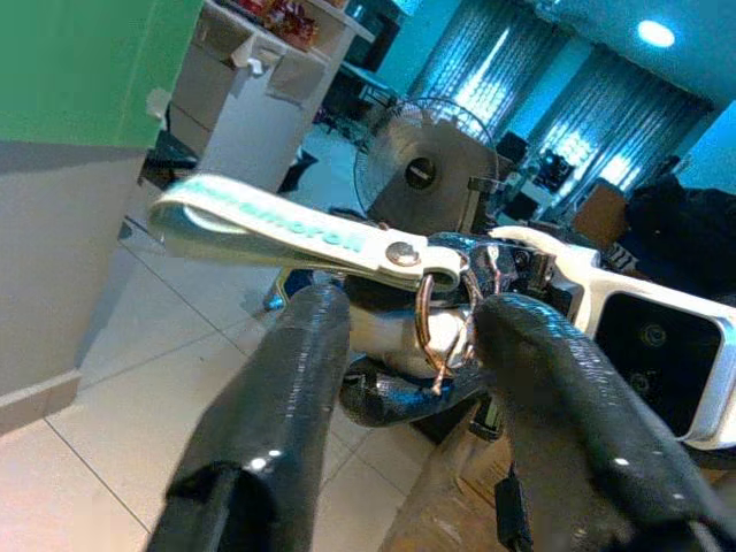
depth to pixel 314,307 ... 9 centimetres
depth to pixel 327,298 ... 9 centimetres
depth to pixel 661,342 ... 14 centimetres
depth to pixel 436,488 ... 101 centimetres
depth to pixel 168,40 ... 63 centimetres
